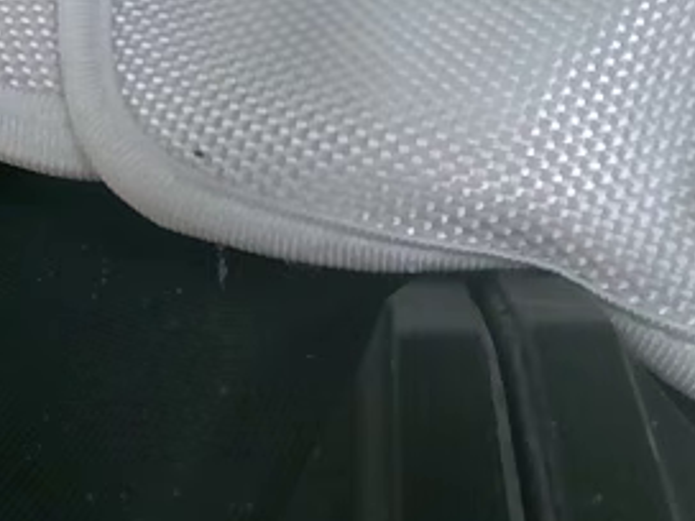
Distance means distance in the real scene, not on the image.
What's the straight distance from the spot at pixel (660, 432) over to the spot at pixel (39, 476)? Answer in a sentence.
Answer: The distance is about 0.060m.
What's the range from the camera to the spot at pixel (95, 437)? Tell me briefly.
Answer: Looks like 0.099m.
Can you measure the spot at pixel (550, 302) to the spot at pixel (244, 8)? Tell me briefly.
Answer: About 0.049m, straight-line.
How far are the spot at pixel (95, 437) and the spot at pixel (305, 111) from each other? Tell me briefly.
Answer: approx 0.037m
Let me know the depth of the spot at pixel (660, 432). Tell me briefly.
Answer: 0.066m or so.
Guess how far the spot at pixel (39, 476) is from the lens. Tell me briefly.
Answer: Roughly 0.098m from the viewpoint.
